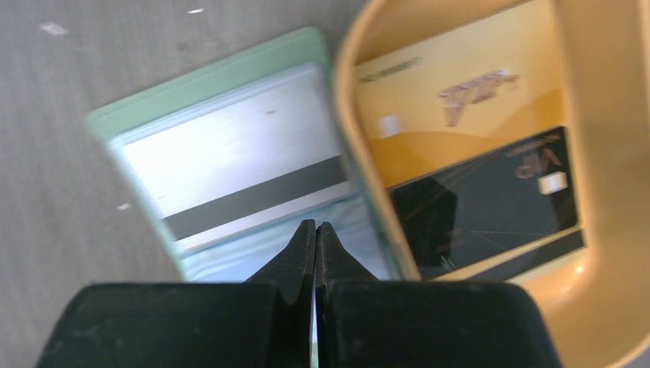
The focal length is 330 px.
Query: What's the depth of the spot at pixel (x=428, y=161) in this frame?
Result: 5.8 inches
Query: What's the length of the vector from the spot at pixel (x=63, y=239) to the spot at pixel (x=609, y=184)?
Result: 10.2 inches
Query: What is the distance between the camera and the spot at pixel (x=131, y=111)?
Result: 5.4 inches
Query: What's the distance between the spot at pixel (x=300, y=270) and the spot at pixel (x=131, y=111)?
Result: 4.1 inches
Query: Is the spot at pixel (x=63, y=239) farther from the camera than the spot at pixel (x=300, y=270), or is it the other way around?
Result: the spot at pixel (x=63, y=239)
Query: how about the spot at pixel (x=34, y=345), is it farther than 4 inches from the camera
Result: yes
